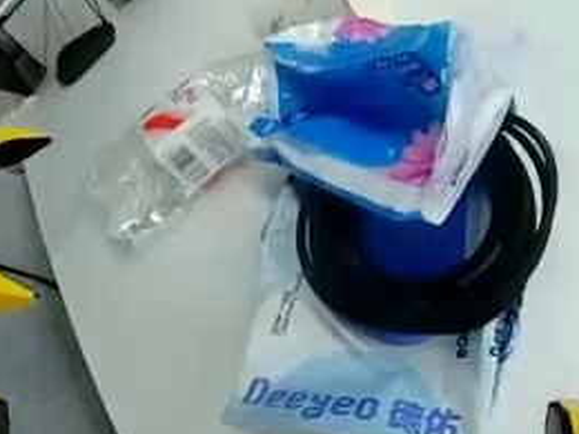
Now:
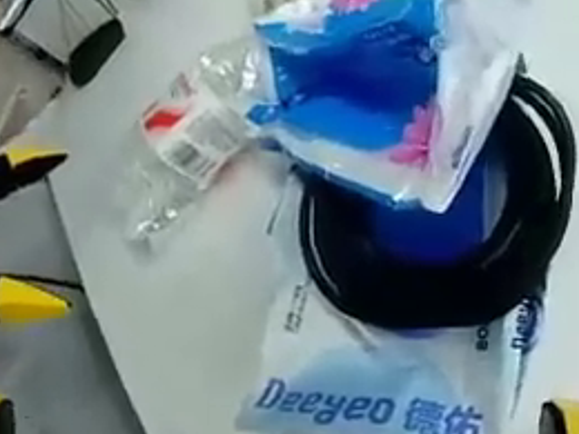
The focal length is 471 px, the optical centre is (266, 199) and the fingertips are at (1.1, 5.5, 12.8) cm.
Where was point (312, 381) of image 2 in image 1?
[298, 381]
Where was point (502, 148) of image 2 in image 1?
[487, 176]
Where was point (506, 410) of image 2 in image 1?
[483, 412]
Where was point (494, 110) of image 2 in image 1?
[488, 139]
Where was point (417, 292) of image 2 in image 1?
[404, 302]
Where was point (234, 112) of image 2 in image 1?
[234, 123]
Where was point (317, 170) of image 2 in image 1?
[317, 181]
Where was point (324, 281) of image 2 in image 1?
[318, 287]
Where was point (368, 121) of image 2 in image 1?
[369, 141]
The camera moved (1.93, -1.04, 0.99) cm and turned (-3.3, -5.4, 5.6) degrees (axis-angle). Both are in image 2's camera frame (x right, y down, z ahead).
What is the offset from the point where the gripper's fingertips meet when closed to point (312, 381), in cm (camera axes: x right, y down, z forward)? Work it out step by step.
Match in image 1: (298, 381)
Lens distortion: small
Without the rotation = (298, 381) rotated by (3.3, 5.4, -5.6) degrees = (358, 346)
Disparity in x = 358 - 312 = 46 px
Pixels from centre = 358 - 266 = 92 px
Depth = (focal length * move right - pixels from centre * move ahead) / disparity = (471 * 1.93 - 92 * 0.99) / 46 = (909.03 - 91.08) / 46 = 817.95 / 46 = 17.8 cm
Right of the camera ≈ 1.9 cm
Down from the camera ≈ 7.3 cm
From the fingertips = (right, down, depth) - fingertips = (1.9, 7.3, 17.8) - (1.1, 5.5, 12.8) = (0.8, 1.8, 5.0) cm
Is that point where the fingertips would close? no
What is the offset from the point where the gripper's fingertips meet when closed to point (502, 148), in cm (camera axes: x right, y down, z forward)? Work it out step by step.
Match in image 1: (487, 176)
Lens distortion: large, but it has little effect on this depth
Without the rotation = (487, 176) rotated by (3.3, 5.4, -5.6) degrees = (540, 122)
Disparity in x = 540 - 502 = 38 px
Pixels from centre = 540 - 266 = 274 px
Depth = (focal length * move right - pixels from centre * move ahead) / disparity = (471 * 1.93 - 274 * 0.99) / 38 = (909.03 - 271.26) / 38 = 637.77 / 38 = 16.8 cm
Right of the camera ≈ 9.3 cm
Down from the camera ≈ -2.0 cm
From the fingertips = (right, down, depth) - fingertips = (9.3, -2.0, 16.8) - (1.1, 5.5, 12.8) = (8.2, -7.5, 4.0) cm
Is that point where the fingertips would close? no
